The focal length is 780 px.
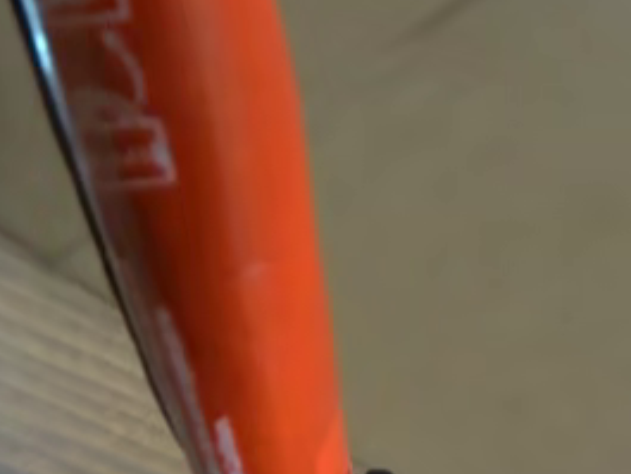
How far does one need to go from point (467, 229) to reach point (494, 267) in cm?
2.2

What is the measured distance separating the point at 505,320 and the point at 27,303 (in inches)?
6.84

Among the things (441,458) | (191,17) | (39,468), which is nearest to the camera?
(191,17)

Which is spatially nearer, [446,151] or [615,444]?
[446,151]

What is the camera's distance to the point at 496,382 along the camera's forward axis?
0.324 metres

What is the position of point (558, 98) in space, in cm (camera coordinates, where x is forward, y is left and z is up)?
(21.2, -6.7, 3.8)

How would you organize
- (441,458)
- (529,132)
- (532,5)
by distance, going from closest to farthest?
1. (532,5)
2. (529,132)
3. (441,458)

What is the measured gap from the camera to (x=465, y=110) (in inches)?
8.66

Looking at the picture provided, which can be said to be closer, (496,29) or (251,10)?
(251,10)

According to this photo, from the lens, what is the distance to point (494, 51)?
8.00 inches

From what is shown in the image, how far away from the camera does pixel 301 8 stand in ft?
0.668

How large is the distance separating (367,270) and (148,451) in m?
0.104

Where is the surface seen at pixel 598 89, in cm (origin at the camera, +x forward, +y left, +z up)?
(20.7, -7.7, 4.0)

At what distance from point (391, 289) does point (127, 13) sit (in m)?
0.248

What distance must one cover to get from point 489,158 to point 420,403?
15.2cm

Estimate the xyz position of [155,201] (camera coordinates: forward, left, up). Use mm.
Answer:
(51, 11, 2)

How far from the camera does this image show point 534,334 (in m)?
0.295

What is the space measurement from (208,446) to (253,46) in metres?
0.031

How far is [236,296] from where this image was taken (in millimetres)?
55

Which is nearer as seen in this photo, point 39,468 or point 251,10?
point 251,10

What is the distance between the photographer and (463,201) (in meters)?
0.248

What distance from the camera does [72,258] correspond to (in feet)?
0.952

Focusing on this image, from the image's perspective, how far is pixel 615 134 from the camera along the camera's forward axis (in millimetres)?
217
